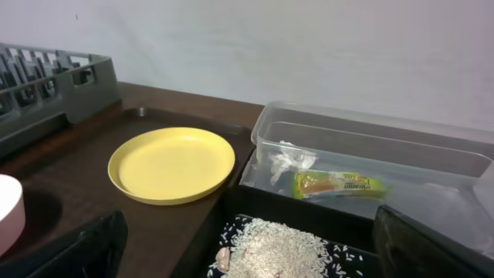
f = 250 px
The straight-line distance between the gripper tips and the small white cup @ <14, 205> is 291 mm.
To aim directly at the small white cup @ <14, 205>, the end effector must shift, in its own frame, down.
